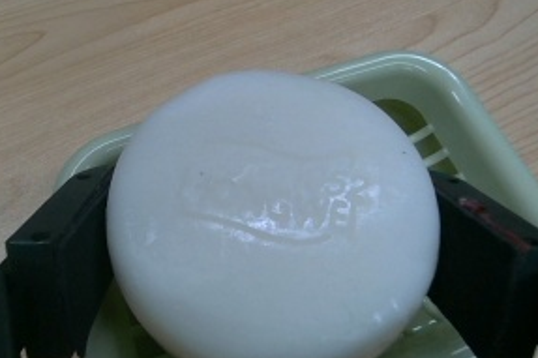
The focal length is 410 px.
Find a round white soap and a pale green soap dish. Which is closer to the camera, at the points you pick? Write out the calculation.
Round white soap: pixel (274, 216), depth ≈ 7.0 cm
Pale green soap dish: pixel (403, 79), depth ≈ 12.3 cm
Depths: 7.0 < 12.3
Answer: round white soap
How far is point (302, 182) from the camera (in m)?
0.073
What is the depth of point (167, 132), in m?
0.080
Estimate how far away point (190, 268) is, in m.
0.068
